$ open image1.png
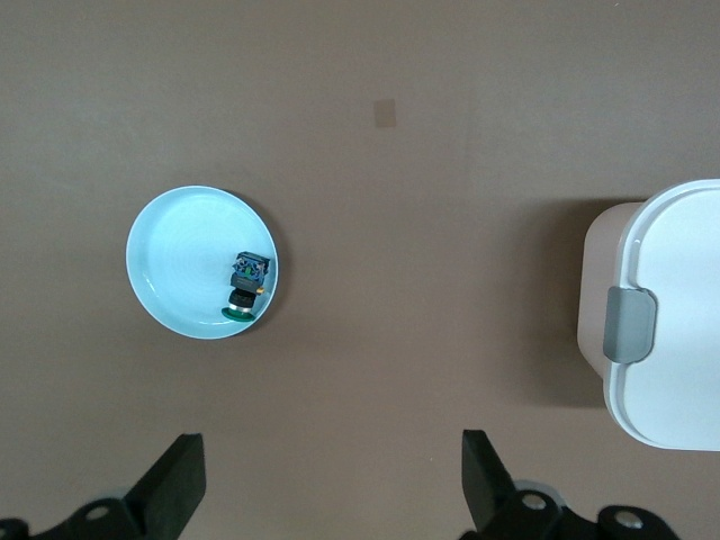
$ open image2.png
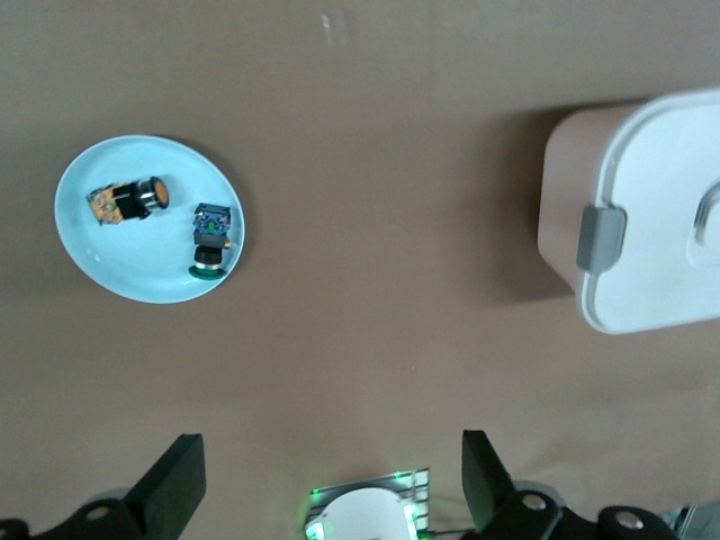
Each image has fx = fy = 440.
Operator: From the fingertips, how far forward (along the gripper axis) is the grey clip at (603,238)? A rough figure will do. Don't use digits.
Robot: Nine inches.
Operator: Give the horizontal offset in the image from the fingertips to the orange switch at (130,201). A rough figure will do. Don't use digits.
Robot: Left: nine inches.
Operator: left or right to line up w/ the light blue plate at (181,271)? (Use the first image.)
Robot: Left.
